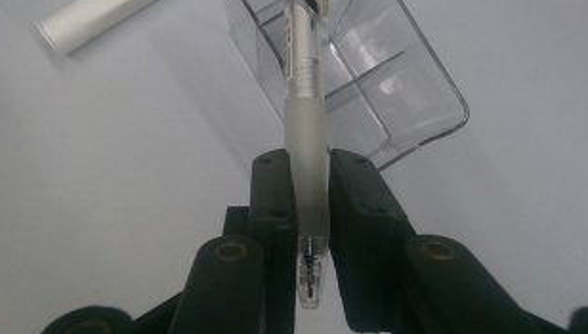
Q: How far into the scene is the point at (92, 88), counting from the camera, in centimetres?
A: The camera is 26.6 centimetres from the point at (92, 88).
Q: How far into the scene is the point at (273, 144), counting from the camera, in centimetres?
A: The camera is 28.0 centimetres from the point at (273, 144).
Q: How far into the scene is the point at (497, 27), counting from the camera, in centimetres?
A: The camera is 30.0 centimetres from the point at (497, 27).
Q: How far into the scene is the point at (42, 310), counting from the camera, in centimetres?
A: The camera is 25.7 centimetres from the point at (42, 310).
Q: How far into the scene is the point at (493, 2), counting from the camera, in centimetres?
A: The camera is 30.1 centimetres from the point at (493, 2).
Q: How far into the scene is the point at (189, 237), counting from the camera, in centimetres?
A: The camera is 27.0 centimetres from the point at (189, 237).
